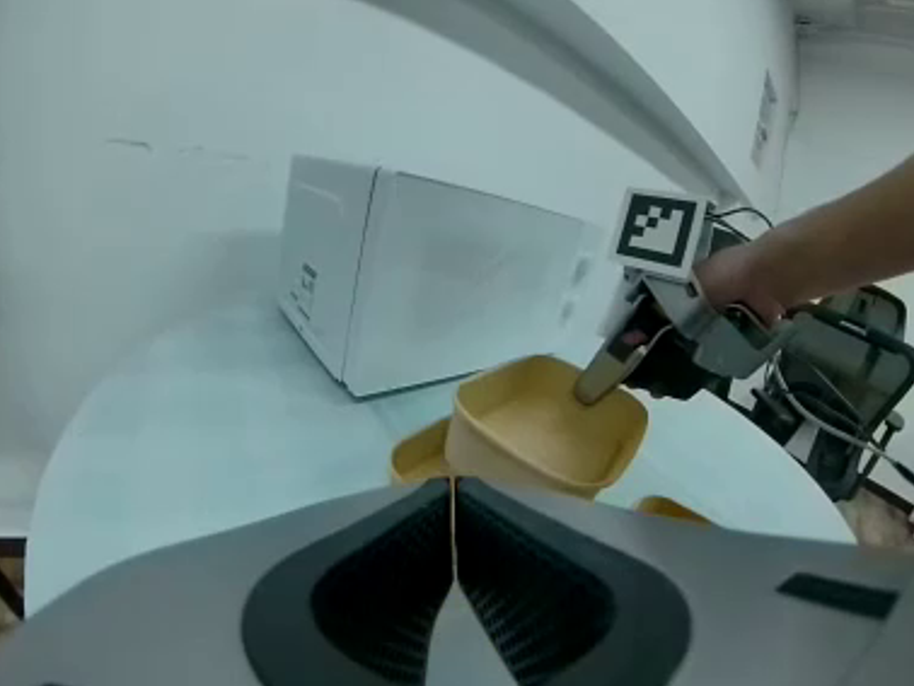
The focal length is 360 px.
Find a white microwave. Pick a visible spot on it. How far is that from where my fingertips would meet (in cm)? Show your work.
Where the fingertips would meet: pixel (468, 469), depth ≈ 11.0 cm
White microwave: pixel (409, 281), depth ≈ 37.5 cm
Ahead = object depth − fingertip depth = 37.5 − 11.0 = 26.5 cm
Right of the fingertips ≈ -4.2 cm
Down from the fingertips ≈ -7.4 cm
Distance = √(ahead² + right² + down²) = √(26.5² + (-4.2)² + (-7.4)²) = 27.8 cm
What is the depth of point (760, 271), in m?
0.220
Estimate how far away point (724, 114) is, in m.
1.277
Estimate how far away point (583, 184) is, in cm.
111.2
